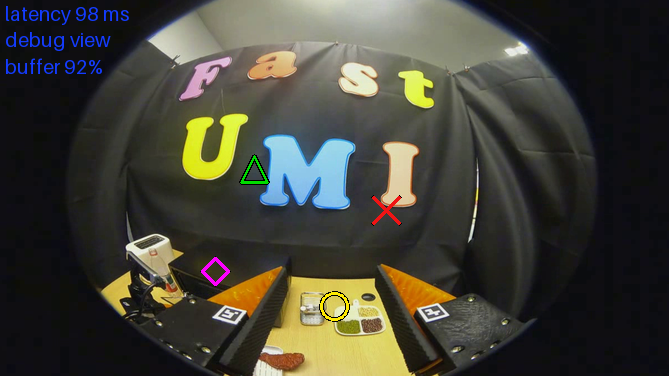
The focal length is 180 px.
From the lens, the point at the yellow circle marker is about 46 centimetres away.
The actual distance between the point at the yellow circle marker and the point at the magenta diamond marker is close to 39 centimetres.
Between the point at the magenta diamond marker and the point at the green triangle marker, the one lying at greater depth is the point at the green triangle marker.
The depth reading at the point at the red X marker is 67 centimetres.
